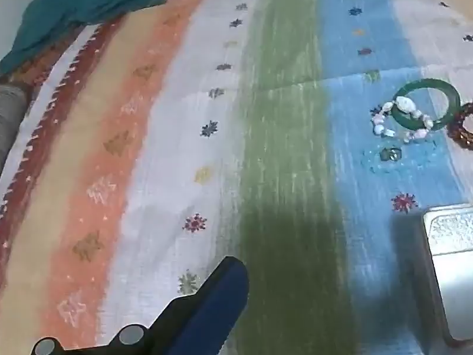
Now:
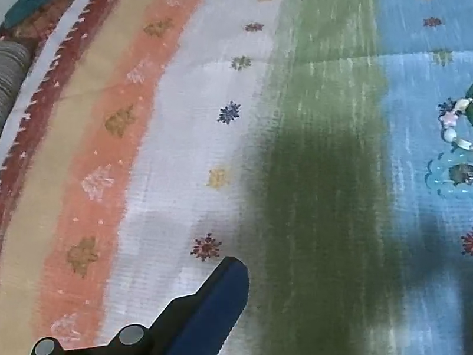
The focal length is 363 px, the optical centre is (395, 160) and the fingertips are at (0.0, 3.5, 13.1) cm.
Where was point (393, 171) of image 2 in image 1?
[335, 158]
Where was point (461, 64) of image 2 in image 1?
[387, 79]
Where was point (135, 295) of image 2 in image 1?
[136, 265]
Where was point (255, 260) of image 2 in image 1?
[232, 228]
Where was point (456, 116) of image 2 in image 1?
[383, 116]
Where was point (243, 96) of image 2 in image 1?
[219, 116]
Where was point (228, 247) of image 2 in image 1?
[212, 221]
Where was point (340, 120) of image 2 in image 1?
[294, 127]
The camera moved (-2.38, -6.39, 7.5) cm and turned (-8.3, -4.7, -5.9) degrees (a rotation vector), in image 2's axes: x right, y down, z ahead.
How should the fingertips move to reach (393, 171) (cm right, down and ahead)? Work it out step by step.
Same point in image 1: (335, 158)
Lens distortion: small
Without the rotation = (335, 158) rotated by (8.3, 4.7, 5.9) degrees = (368, 101)
Disparity in y = 101 - 171 = -70 px
Pixels from centre = 101 - 160 = -59 px
Depth = (focal length · move down - pixels from centre · move ahead) / disparity = (363 · (-6.39) - (-59) · 7.5) / (-70) = (-2319.57 - (-442.5)) / (-70) = -1877.07 / (-70) = 26.8 cm
Right of the camera = (x - centre x) · depth / focal length = (393 - 395) · 26.8 / 363 = -0.1 cm
Down from the camera = (y - centre y) · depth / focal length = (171 - 160) · 26.8 / 363 = 0.8 cm
Offset = (right, down, depth) - fingertips = (-0.1, 0.8, 26.8) - (0.0, 3.5, 13.1) = (-0.1, -2.7, 13.7) cm
Between the fingers? no
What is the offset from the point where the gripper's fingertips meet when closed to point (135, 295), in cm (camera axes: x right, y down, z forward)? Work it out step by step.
Same point in image 1: (136, 265)
Lens distortion: too large to triangulate
Estimated depth ≈ 19.5 cm
Right of the camera ≈ -18.4 cm
Down from the camera ≈ 9.6 cm
Offset = (right, down, depth) - fingertips = (-18.4, 9.6, 19.5) - (0.0, 3.5, 13.1) = (-18.4, 6.1, 6.4) cm
Between the fingers? no
